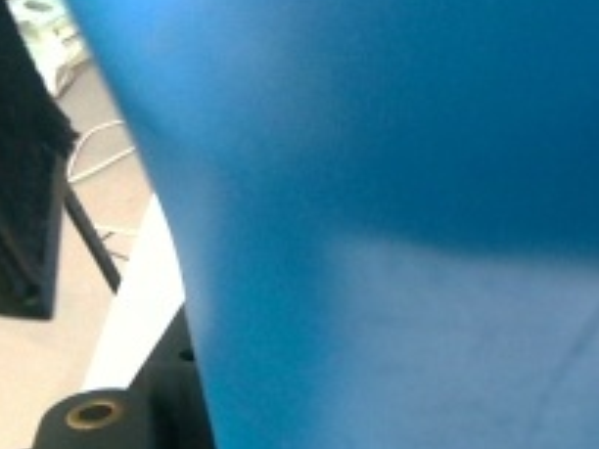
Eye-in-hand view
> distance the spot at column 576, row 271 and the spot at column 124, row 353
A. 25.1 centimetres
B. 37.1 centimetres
B.
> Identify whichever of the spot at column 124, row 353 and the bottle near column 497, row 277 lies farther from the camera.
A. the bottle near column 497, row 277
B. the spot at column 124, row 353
B.
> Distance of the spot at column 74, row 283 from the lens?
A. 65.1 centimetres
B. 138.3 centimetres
B.
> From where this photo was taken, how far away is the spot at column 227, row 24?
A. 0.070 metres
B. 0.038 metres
B.
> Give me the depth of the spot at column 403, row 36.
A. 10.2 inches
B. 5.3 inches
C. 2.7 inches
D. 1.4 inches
D.
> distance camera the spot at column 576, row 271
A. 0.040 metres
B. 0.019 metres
A.
